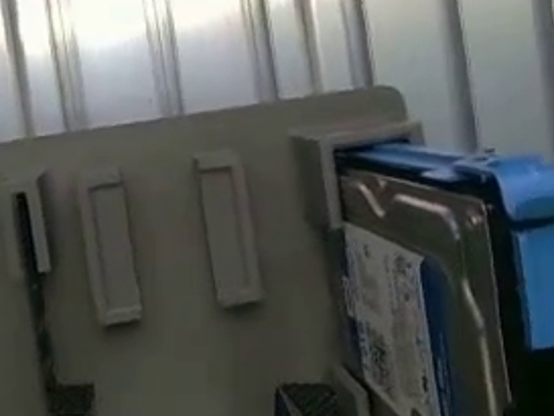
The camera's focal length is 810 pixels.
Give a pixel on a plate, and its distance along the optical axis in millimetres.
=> (x=143, y=226), 319 millimetres
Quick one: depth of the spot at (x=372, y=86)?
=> Around 341 millimetres.
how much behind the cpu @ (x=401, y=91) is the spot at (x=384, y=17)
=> No cpu in view.
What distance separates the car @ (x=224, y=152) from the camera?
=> Not found.
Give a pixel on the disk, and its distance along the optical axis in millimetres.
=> (x=417, y=333), 246 millimetres
